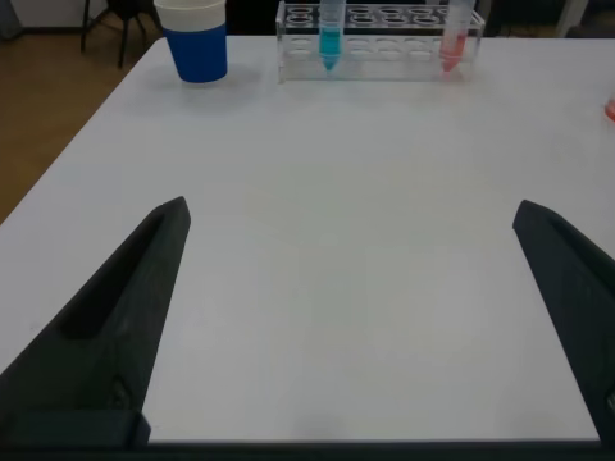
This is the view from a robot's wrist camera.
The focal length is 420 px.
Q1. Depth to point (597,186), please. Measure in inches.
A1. Around 13.9 in.

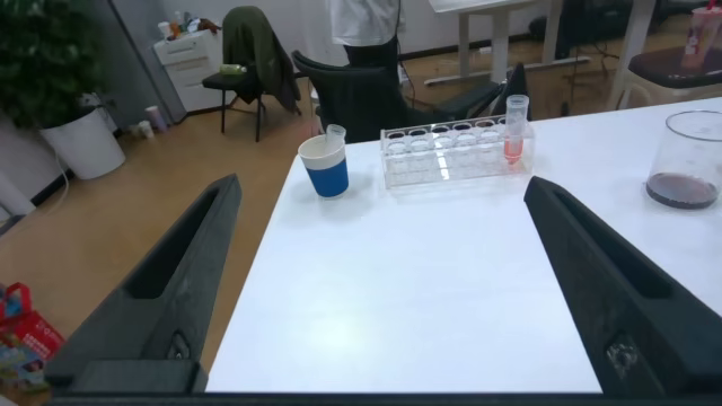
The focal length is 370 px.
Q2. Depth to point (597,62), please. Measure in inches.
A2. Around 99.7 in.

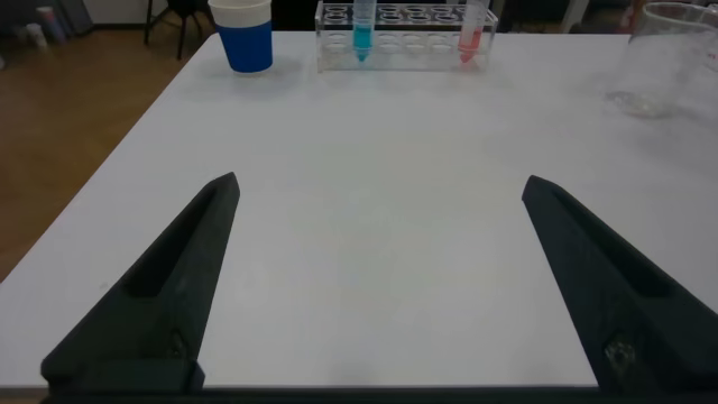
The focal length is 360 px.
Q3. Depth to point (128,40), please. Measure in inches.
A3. Around 99.2 in.

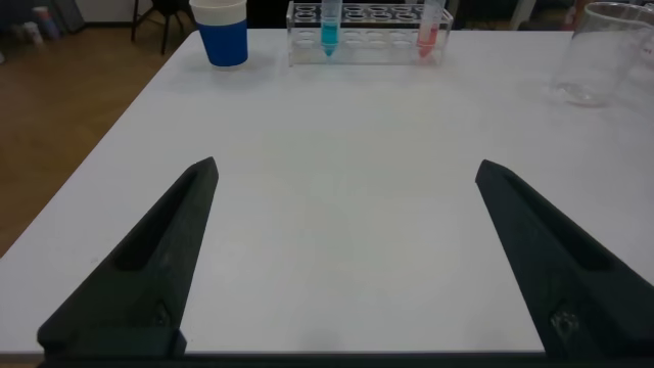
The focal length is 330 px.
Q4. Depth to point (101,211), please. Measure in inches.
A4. Around 11.4 in.

